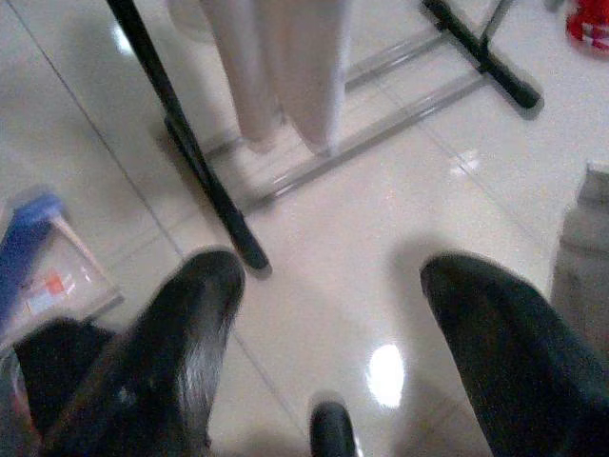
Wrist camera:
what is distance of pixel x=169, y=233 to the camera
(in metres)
The camera is 0.716 metres from pixel x=169, y=233.

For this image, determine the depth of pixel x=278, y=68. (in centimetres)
The camera is 40.2 centimetres from pixel x=278, y=68.

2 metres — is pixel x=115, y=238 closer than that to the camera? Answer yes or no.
yes

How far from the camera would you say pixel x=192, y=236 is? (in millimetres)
The camera is 714 millimetres from pixel x=192, y=236.

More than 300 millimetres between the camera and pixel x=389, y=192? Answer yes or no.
yes

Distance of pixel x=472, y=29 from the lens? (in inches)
It's roughly 32.5 inches from the lens.

